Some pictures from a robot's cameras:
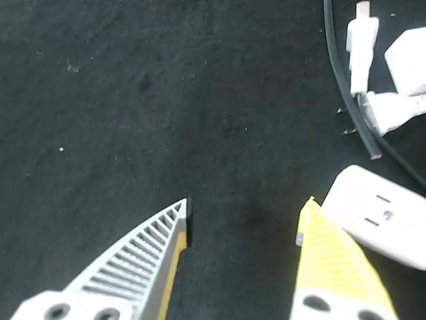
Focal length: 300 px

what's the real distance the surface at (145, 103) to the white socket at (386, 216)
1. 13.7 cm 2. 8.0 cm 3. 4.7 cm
1

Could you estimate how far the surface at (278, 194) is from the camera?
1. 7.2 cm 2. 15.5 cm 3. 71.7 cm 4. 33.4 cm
2

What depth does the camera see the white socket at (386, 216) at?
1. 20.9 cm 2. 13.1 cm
2

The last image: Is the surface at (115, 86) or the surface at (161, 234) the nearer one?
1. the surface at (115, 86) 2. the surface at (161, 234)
2

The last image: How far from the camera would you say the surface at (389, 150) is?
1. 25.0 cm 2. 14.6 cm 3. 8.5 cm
2

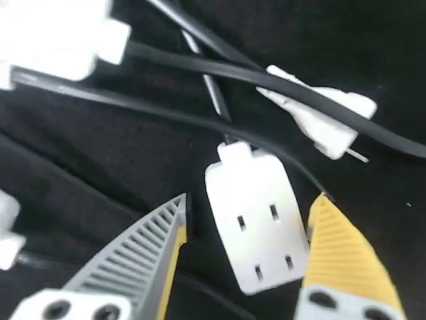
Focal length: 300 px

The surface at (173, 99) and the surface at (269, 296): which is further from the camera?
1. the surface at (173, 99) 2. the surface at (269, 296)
2

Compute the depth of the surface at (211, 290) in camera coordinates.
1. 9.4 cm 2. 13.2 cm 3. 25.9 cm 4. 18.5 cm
2

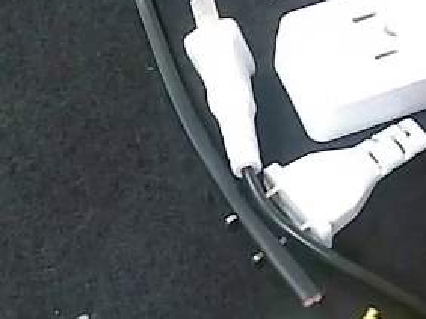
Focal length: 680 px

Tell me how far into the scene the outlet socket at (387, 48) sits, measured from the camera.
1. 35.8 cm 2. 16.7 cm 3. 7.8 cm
2

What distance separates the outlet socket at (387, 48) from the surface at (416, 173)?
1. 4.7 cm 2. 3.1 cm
2

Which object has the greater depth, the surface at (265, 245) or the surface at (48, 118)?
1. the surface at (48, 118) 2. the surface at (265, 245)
1

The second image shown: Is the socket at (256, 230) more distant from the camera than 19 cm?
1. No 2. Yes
1

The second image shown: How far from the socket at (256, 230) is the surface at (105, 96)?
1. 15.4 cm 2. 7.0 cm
2

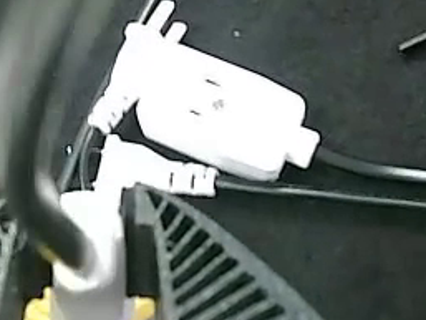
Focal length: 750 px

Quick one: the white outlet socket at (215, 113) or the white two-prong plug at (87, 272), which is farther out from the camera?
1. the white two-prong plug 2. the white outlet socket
2

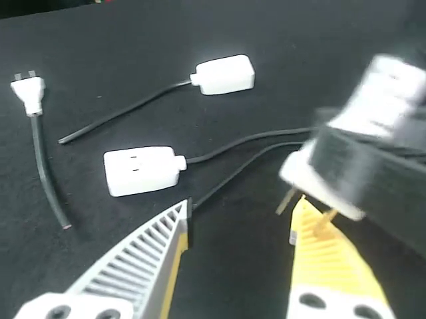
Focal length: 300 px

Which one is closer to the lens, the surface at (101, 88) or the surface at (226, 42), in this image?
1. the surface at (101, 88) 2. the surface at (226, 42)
1

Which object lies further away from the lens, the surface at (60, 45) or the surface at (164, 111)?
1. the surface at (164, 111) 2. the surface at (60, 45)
2

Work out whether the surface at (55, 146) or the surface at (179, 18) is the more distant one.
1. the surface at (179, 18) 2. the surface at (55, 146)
1

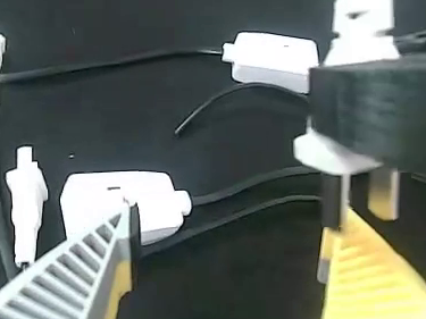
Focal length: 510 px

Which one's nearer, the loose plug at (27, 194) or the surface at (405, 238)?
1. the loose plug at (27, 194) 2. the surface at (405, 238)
1

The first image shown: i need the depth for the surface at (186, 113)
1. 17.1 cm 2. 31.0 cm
1

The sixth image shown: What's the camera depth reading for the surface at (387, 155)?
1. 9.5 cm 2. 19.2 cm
1

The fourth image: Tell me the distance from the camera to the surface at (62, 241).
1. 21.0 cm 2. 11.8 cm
2

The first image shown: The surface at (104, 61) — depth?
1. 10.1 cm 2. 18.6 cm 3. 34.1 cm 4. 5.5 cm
2

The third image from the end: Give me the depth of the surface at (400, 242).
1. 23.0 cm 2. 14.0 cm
1

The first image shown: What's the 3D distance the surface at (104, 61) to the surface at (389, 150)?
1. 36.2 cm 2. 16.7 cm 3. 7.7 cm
2

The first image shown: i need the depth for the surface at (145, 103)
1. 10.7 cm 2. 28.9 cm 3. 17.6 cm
3

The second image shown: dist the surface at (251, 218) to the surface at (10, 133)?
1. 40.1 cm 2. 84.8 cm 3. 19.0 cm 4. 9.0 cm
4

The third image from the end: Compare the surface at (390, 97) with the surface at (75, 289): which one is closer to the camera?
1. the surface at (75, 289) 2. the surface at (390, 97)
1

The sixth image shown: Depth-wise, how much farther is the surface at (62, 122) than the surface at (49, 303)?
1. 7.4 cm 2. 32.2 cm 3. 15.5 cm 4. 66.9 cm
3

